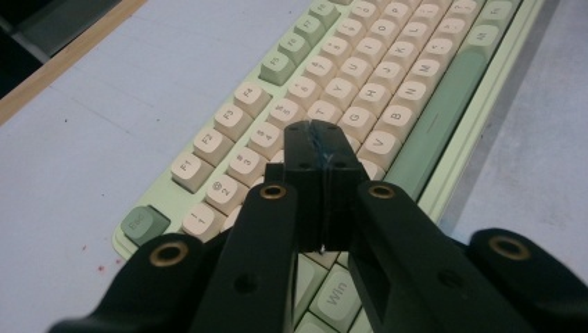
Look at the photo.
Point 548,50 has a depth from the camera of 19 cm.
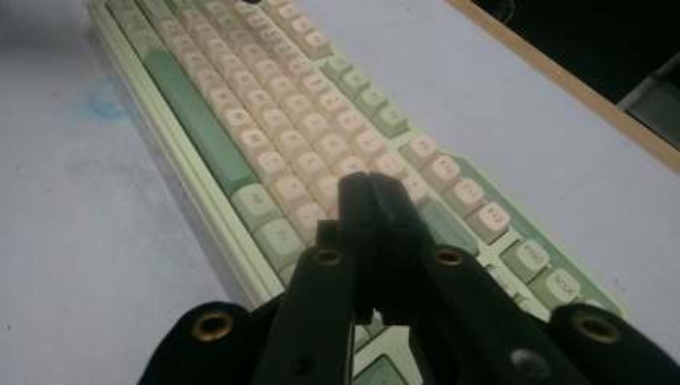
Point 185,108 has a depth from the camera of 20 cm.
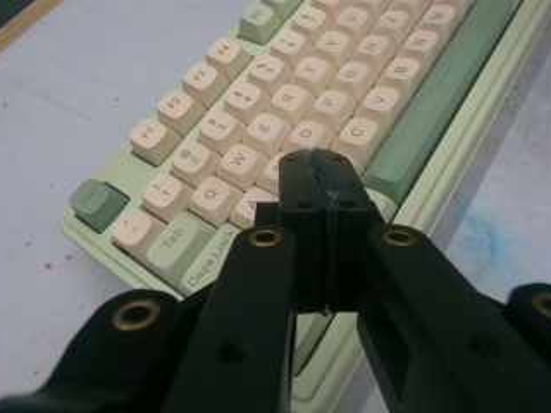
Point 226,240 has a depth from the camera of 14 cm.
